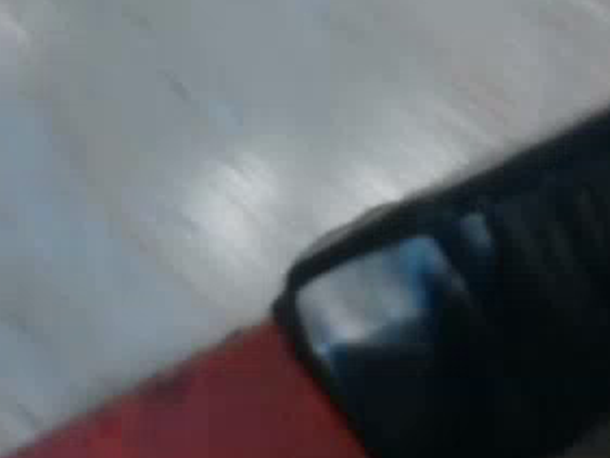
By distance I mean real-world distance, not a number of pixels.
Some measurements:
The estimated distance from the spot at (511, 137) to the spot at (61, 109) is 51 millimetres.
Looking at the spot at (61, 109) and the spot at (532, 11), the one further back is the spot at (61, 109).
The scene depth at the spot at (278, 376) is 125 millimetres.
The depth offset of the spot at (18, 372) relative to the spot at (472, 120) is 24 millimetres.
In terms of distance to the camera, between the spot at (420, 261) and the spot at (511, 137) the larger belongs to the spot at (511, 137).
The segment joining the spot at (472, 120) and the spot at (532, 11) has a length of 12 millimetres.
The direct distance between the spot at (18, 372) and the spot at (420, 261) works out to 65 millimetres.
